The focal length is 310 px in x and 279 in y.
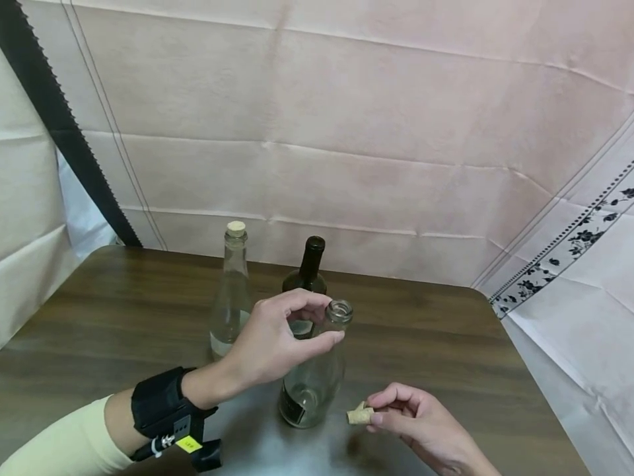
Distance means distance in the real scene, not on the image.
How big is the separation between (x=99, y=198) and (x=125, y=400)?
468mm

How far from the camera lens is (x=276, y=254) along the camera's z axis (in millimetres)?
772

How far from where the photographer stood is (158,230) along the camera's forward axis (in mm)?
709

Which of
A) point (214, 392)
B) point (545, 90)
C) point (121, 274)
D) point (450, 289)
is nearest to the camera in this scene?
point (214, 392)

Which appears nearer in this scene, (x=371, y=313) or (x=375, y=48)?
(x=375, y=48)

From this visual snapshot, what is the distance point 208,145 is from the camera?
54.7 centimetres

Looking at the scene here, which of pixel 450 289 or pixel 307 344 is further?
pixel 450 289

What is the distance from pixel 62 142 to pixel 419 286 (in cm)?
84.1

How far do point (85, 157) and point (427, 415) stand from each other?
27.01 inches

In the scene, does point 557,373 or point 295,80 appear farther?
point 557,373

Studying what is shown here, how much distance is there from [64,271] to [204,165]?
40.9 centimetres

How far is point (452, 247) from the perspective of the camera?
0.757 metres

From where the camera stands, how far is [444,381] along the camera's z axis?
2.012 ft

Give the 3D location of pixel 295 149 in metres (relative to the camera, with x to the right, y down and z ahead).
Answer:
(-0.039, -0.175, 0.557)

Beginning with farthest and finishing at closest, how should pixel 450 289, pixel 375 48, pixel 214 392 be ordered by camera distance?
1. pixel 450 289
2. pixel 375 48
3. pixel 214 392

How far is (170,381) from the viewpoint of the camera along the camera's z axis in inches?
12.46

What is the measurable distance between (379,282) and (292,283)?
38.1 centimetres

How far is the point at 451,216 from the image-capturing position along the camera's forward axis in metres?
0.684

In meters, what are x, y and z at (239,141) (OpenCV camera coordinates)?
(-0.136, -0.187, 0.546)

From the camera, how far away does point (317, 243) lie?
1.478ft

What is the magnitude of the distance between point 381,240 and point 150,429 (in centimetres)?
56.5

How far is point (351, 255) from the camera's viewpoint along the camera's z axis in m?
0.763

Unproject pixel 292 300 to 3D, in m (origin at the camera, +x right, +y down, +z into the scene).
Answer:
(-0.026, 0.075, 0.336)
